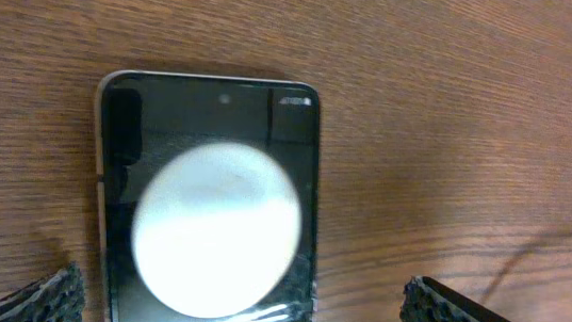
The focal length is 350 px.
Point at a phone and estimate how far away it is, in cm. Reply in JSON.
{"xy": [173, 116], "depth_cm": 10.0}
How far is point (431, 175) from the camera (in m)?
0.16
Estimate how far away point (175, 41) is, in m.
0.11
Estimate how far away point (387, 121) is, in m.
0.15
